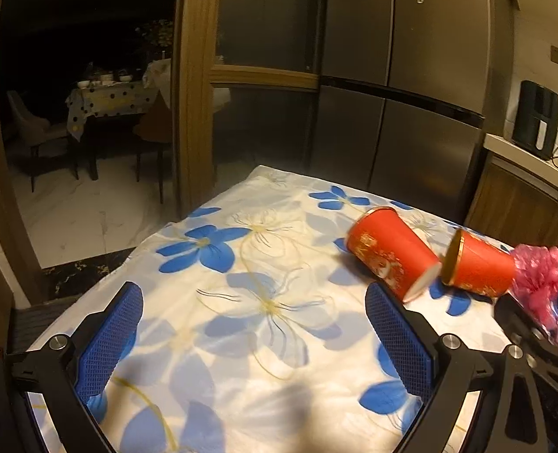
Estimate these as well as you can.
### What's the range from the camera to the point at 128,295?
9.2 centimetres

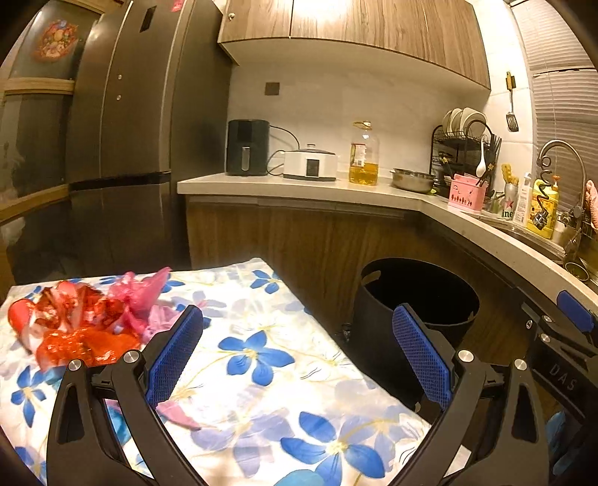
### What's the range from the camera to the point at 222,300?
41.4 centimetres

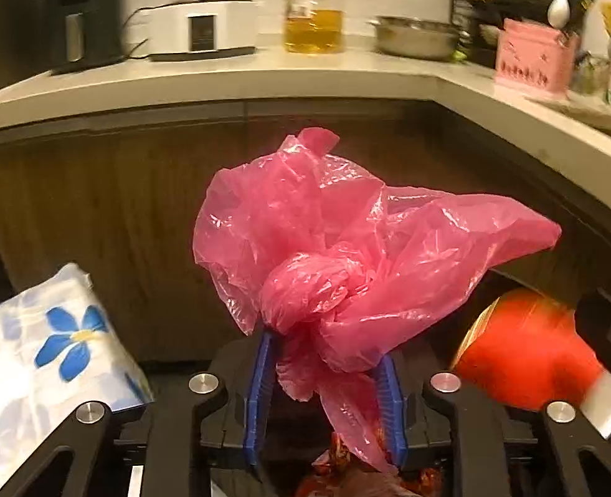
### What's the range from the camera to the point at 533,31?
53.7 centimetres

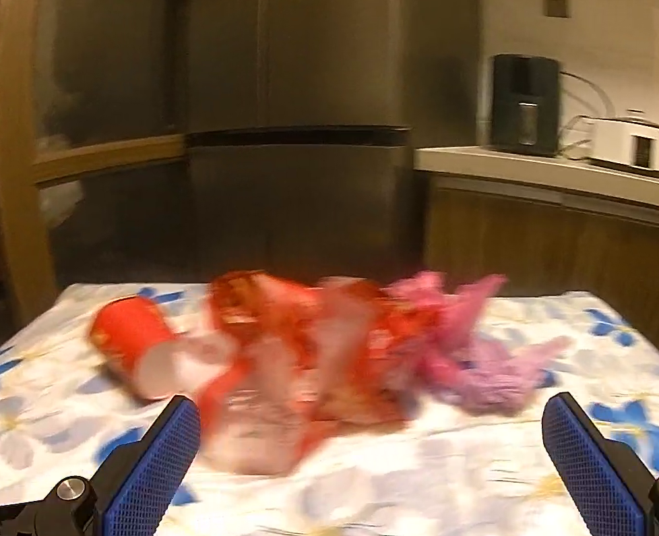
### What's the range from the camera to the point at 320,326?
27.8 centimetres

